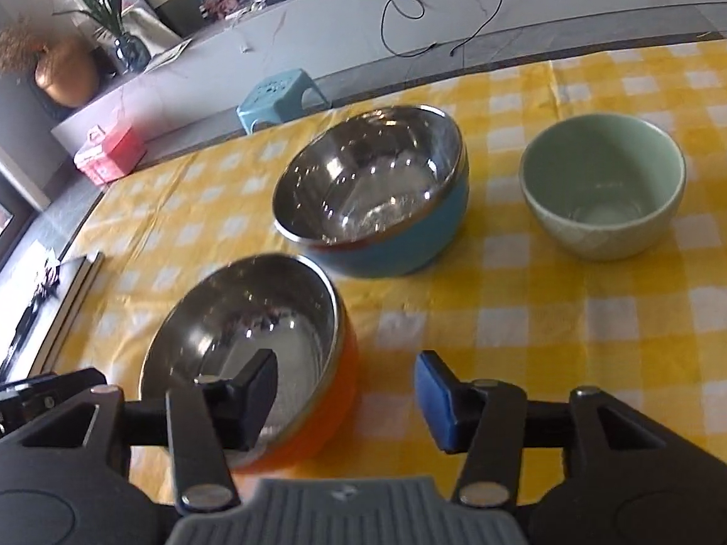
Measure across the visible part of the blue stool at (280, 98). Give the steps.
True size ≈ 24.4 cm
Edges: (237, 113), (316, 86)
Size in pixels = √((316 - 237)² + (113 - 86)²) = 83 px
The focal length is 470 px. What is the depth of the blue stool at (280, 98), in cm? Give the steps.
Depth = focal length × true size / size in pixels = 470 × 24.4 / 83 = 138.2 cm
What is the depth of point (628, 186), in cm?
25.5
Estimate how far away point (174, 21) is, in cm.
179.3
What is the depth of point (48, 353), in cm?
42.6
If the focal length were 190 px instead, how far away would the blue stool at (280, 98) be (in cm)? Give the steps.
Depth = focal length × true size / size in pixels = 190 × 24.4 / 83 = 55.9 cm
